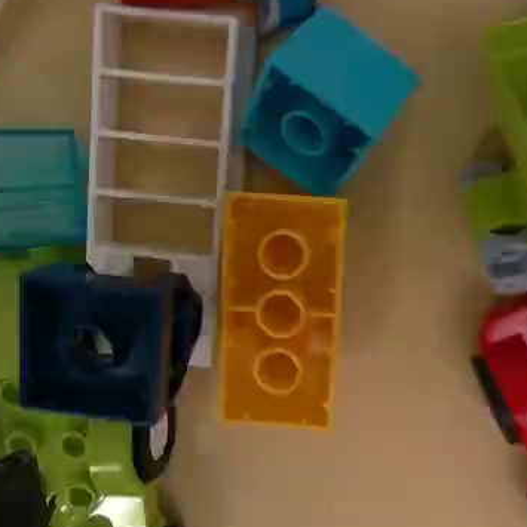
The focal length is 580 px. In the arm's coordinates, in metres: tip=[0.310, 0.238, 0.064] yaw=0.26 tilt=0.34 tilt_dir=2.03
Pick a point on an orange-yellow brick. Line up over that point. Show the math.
Orange-yellow brick: pixel (281, 382)
Going straight down, the gripper lands at: (342, 367)
Gap right in the image ≈ -0.017 m
Gap up in the image ≈ -0.006 m
Image right, in the arm's axes = (cos(yaw), sin(yaw)) = (cos(0.26), sin(0.26)) = (0.966, 0.257)
Image up, in the arm's axes = (-sin(yaw), cos(yaw)) = (-0.257, 0.966)
Move = gap right × image right + gap up × image up = -0.017 × (0.966, 0.257) + (-0.006) × (-0.257, 0.966) = (-0.015, -0.010) m
Goal = tip + move = (0.310, 0.238) + (-0.015, -0.010) = (0.295, 0.228) m
Length of the move = √((-0.015)² + (-0.010)²) = 0.018 m
Lined up before moving (within 0.02 m)? 0.018 < 0.02, so yes
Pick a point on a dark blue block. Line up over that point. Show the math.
Dark blue block: pixel (89, 391)
Going straight down, the gripper lands at: (342, 367)
Gap right in the image ≈ -0.060 m
Gap up in the image ≈ -0.001 m
Image right, in the arm's axes = (cos(yaw), sin(yaw)) = (cos(0.26), sin(0.26)) = (0.966, 0.257)
Image up, in the arm's axes = (-sin(yaw), cos(yaw)) = (-0.257, 0.966)
Move = gap right × image right + gap up × image up = -0.060 × (0.966, 0.257) + (-0.001) × (-0.257, 0.966) = (-0.058, -0.016) m
Goal = tip + move = (0.310, 0.238) + (-0.058, -0.016) = (0.252, 0.222) m
Length of the move = √((-0.058)² + (-0.016)²) = 0.060 m
Lined up before moving (within 0.02 m)? 0.060 ≥ 0.02, so no
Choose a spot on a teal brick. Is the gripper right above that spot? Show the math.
Teal brick: pixel (348, 71)
Going straight down, the gripper lands at: (342, 367)
Gap right in the image ≈ 0.002 m
Gap up in the image ≈ 0.076 m
Image right, in the arm's axes = (cos(yaw), sin(yaw)) = (cos(0.26), sin(0.26)) = (0.966, 0.257)
Image up, in the arm's axes = (-sin(yaw), cos(yaw)) = (-0.257, 0.966)
Move = gap right × image right + gap up × image up = 0.002 × (0.966, 0.257) + 0.076 × (-0.257, 0.966) = (-0.018, 0.074) m
Goal = tip + move = (0.310, 0.238) + (-0.018, 0.074) = (0.292, 0.312) m
Length of the move = √((-0.018)² + 0.074²) = 0.076 m
Lined up (within 0.02 m)? 0.076 ≥ 0.02, so no
